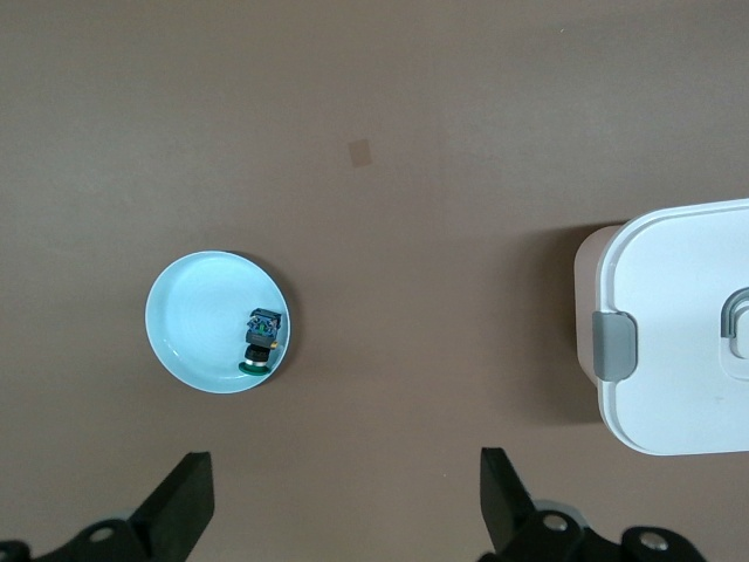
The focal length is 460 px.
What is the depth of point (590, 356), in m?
0.452
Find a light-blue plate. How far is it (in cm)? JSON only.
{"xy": [199, 317], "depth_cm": 58.7}
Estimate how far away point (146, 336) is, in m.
0.598
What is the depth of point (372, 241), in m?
0.561
